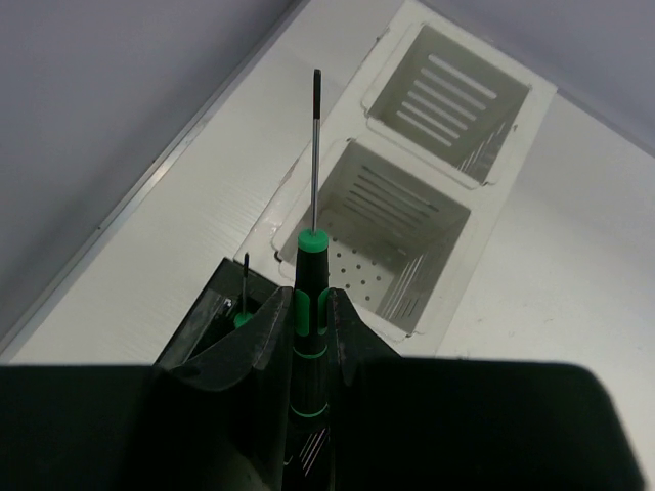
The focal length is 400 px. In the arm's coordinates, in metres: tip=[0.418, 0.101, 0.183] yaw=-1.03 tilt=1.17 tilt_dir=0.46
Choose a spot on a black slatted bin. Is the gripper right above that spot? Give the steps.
Black slatted bin: at (199, 333)
Where the gripper would land: (308, 296)
Gap right in the image ≈ -0.043 m
Gap up in the image ≈ -0.011 m
Image right, in the arm's axes = (cos(yaw), sin(yaw)) = (cos(-1.03), sin(-1.03)) = (0.515, -0.857)
Image up, in the arm's axes = (-sin(yaw), cos(yaw)) = (0.857, 0.515)
Move = gap right × image right + gap up × image up = -0.043 × (0.515, -0.857) + (-0.011) × (0.857, 0.515) = (-0.032, 0.031) m
Goal = tip + move = (0.418, 0.101) + (-0.032, 0.031) = (0.386, 0.132) m
Distance to move = √((-0.032)² + 0.031²) = 0.045 m
Lined up (within 0.02 m)? 0.045 ≥ 0.02, so no
